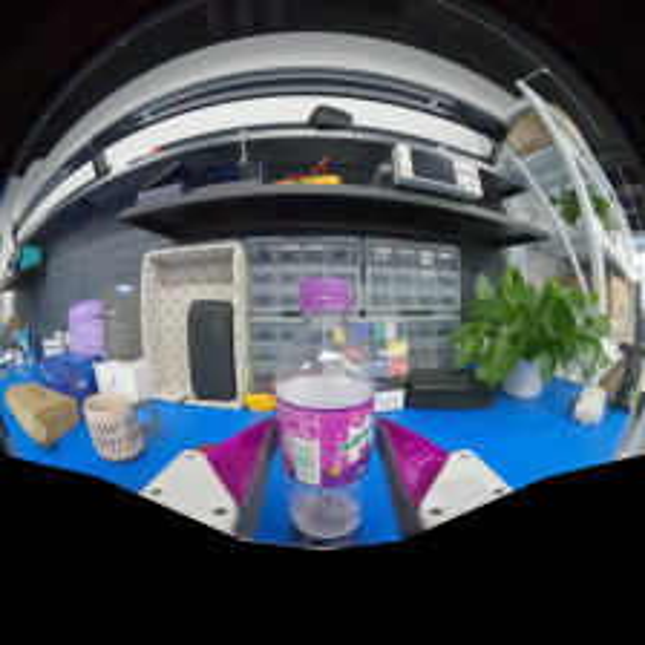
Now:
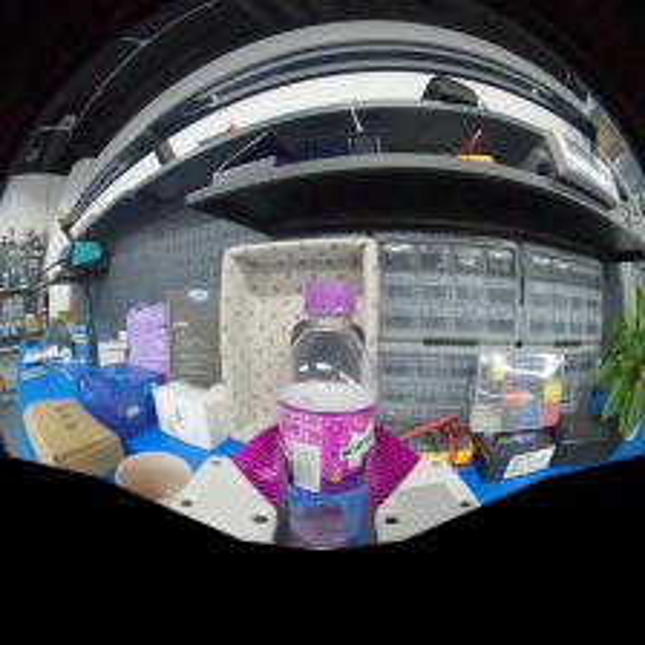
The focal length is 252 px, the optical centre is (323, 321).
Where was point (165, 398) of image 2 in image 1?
[104, 370]
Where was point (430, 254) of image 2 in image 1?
[285, 251]
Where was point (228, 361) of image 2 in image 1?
[147, 335]
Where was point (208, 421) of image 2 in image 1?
[136, 383]
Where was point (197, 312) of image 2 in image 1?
[123, 302]
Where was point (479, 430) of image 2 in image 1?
hidden
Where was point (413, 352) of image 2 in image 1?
[274, 322]
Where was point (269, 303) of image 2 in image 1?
[173, 292]
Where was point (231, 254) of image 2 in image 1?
[148, 257]
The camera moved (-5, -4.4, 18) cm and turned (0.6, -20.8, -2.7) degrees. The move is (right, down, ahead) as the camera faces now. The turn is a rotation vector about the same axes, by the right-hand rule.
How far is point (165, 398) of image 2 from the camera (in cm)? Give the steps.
In image 1: (104, 370)
Lens distortion: too large to triangulate
Depth by eye ≈ 38.4 cm
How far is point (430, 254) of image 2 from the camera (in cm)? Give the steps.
In image 1: (285, 251)
Lens distortion: too large to triangulate
Depth by eye ≈ 38.1 cm
